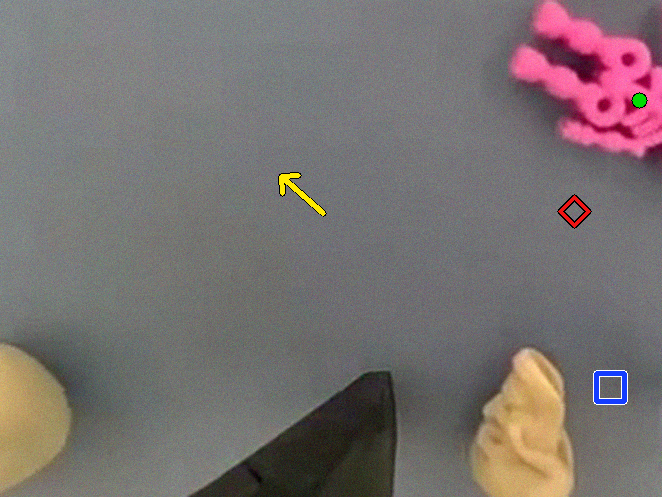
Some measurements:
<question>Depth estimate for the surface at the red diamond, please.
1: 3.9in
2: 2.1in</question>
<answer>1</answer>
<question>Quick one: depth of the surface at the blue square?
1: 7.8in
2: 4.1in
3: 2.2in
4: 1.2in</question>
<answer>2</answer>
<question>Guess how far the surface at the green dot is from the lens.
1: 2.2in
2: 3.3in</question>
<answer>2</answer>
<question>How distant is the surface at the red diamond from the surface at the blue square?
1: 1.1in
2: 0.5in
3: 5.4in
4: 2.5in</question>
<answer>1</answer>
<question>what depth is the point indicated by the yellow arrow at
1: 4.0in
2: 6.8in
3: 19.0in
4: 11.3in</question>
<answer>1</answer>
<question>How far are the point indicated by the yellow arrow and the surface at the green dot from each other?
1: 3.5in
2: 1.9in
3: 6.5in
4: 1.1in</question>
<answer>2</answer>
